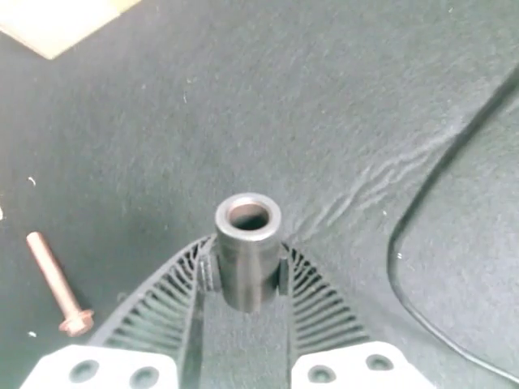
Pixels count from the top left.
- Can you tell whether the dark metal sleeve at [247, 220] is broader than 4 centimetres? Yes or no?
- no
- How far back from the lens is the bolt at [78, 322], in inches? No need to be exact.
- The estimated depth of the bolt at [78, 322] from the camera is 9 inches.
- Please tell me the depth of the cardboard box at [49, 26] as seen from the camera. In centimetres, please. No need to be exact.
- Along the camera's viewing axis, the cardboard box at [49, 26] is 23 centimetres out.
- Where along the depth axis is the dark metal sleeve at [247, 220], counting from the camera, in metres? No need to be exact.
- The camera sees the dark metal sleeve at [247, 220] at a depth of 0.12 metres.
